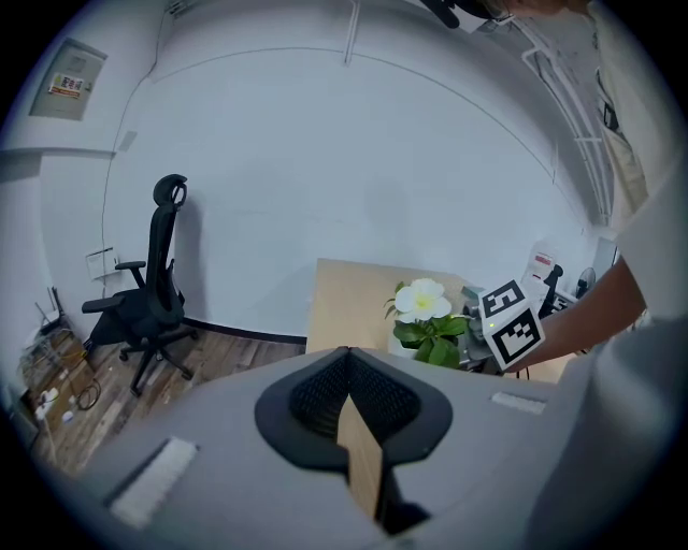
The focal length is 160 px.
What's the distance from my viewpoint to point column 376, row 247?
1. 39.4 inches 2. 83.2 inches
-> 1
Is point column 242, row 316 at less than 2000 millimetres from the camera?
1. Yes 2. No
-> 1
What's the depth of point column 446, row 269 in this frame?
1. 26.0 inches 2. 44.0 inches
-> 2
